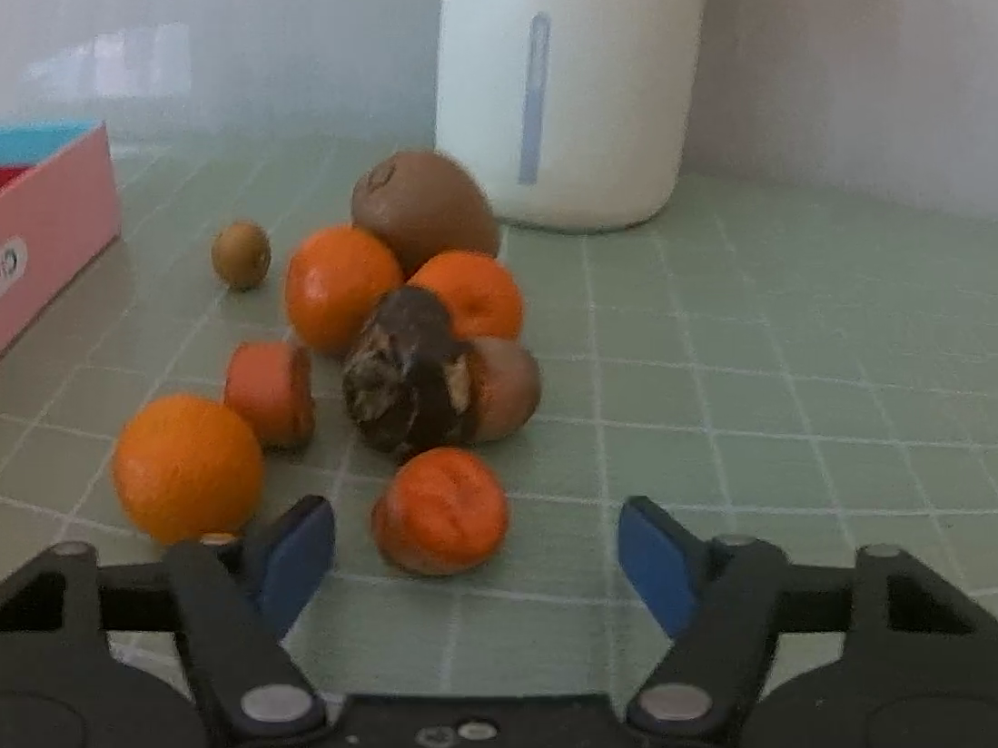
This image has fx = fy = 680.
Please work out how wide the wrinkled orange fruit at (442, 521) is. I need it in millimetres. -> Roughly 33 millimetres.
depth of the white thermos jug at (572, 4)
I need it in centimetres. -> Roughly 25.3 centimetres.
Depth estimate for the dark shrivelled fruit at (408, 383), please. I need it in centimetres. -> Roughly 16.6 centimetres.
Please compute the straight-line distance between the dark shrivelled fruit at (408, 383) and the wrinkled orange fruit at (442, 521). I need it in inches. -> Roughly 1.4 inches.
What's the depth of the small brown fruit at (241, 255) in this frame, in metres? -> Roughly 0.247 metres.
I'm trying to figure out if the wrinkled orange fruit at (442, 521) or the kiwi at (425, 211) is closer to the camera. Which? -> The wrinkled orange fruit.
